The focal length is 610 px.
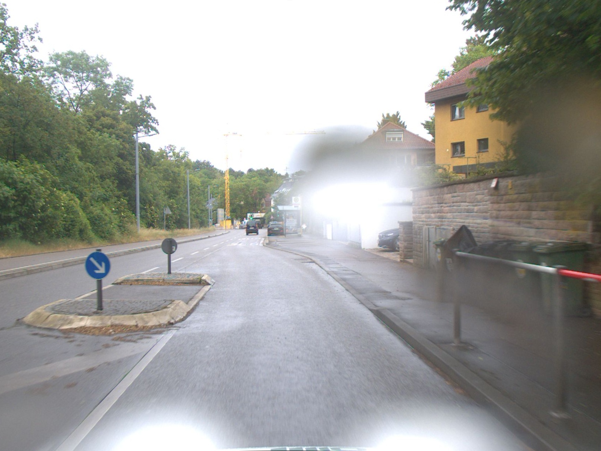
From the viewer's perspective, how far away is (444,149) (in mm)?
44785

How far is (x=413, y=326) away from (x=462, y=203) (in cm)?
761

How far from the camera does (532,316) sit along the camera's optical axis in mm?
8937

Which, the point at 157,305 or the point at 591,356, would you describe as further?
the point at 157,305

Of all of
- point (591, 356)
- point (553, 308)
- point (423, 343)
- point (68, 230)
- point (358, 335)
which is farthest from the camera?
point (68, 230)

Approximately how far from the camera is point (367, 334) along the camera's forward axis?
8.39 metres

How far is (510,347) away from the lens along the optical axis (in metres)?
6.91

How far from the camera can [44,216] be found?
29.0 metres

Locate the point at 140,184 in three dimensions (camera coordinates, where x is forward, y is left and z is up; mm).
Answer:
(61444, 16317, 3986)

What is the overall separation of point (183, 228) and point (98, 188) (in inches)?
1250

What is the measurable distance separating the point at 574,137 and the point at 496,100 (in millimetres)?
2362

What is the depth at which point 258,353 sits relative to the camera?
7.04m

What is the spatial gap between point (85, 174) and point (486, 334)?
1680 inches

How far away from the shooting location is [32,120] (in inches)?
1534

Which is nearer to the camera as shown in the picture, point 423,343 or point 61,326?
point 423,343

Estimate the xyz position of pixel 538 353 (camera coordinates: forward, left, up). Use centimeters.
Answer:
(655, -255, -130)

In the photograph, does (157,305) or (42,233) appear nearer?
(157,305)

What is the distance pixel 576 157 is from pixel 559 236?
1.91m

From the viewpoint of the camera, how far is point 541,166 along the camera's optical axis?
959cm

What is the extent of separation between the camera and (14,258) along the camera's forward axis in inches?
913

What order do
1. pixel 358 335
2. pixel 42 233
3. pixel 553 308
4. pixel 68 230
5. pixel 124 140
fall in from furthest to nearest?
pixel 124 140 > pixel 68 230 > pixel 42 233 > pixel 553 308 > pixel 358 335

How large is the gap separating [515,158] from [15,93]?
39.3 m

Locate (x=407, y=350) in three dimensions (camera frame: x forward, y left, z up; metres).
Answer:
(7.28, -1.28, -1.42)
